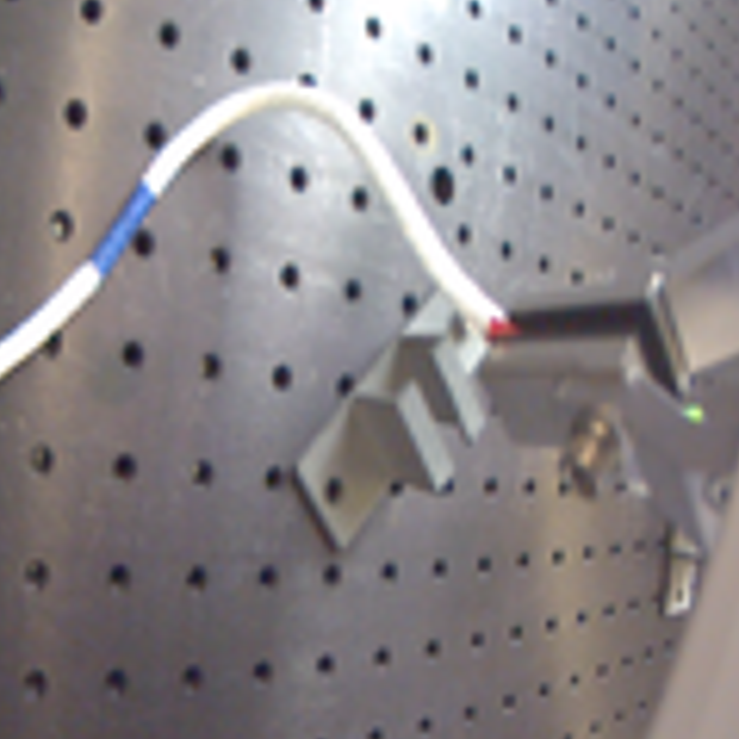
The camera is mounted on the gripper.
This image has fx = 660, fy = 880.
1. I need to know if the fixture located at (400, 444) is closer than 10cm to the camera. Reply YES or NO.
NO
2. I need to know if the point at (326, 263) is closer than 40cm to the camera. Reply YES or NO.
YES
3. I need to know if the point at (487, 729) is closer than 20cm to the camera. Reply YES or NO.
NO
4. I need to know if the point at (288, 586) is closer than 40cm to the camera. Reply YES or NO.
YES
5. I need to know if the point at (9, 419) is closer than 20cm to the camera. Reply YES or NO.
YES
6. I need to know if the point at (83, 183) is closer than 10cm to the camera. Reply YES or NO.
NO
